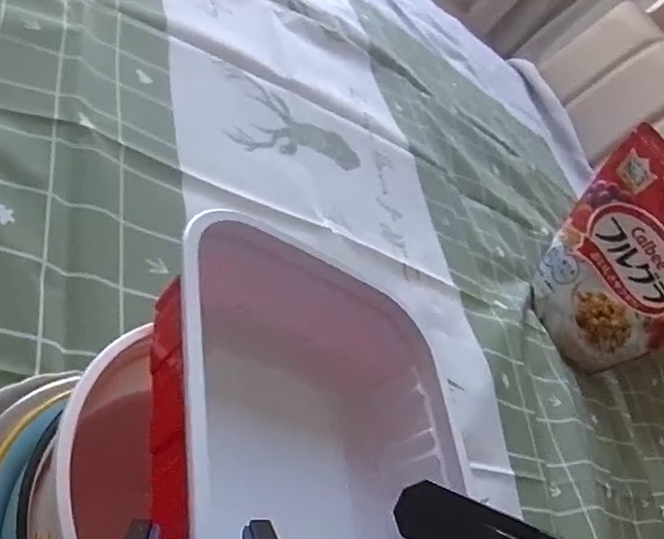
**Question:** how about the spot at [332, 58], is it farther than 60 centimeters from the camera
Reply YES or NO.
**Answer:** YES

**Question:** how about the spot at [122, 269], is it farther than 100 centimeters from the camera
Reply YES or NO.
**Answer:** NO

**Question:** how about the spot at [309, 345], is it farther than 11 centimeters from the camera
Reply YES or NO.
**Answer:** YES

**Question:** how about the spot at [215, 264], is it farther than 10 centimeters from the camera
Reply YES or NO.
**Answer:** YES

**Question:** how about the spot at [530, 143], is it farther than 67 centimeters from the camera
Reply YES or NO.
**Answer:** YES

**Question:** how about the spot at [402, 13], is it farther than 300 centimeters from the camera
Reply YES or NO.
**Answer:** NO

